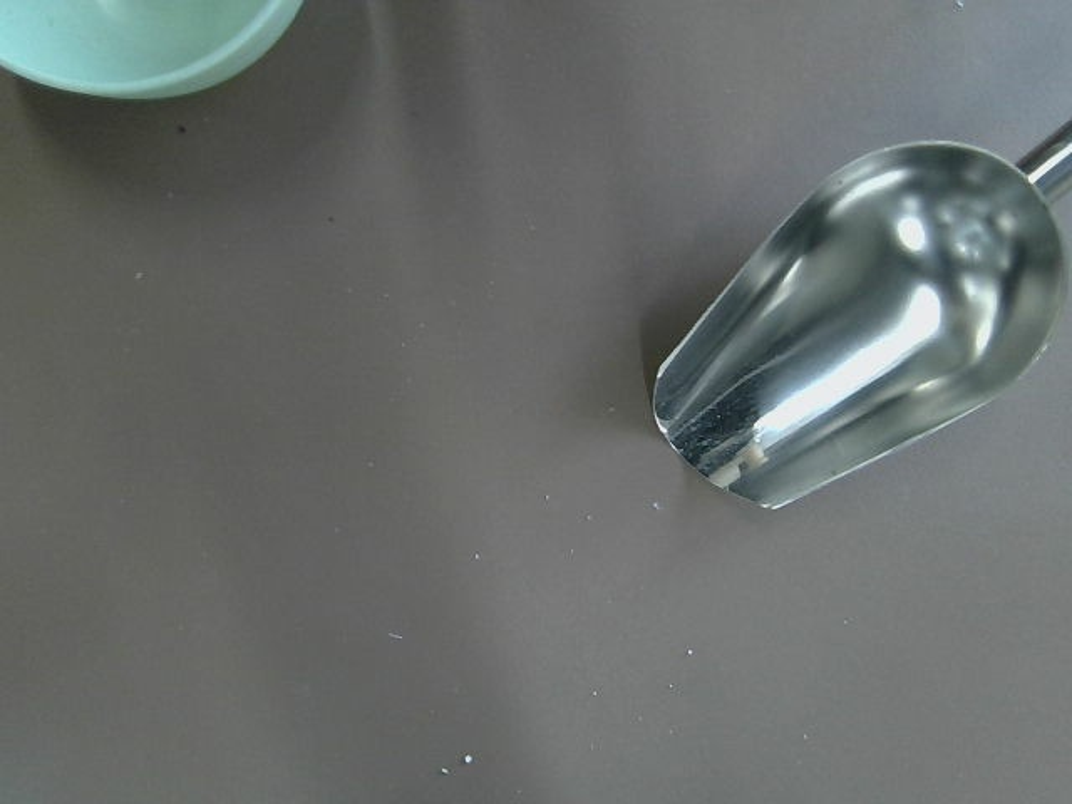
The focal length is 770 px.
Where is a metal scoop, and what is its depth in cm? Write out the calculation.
Position in the image: (871, 334)
Opposite edges: (821, 187), (941, 426)
Span in pixels = √((941 − 821)² + (426 − 187)²) = 267 px
Real span ≈ 9.9 cm
Depth = focal length × real span / span in pixels = 770 × 9.9 / 267 = 28.6 cm
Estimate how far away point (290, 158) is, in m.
0.295
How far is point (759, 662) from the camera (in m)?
0.317
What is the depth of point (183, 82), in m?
0.250
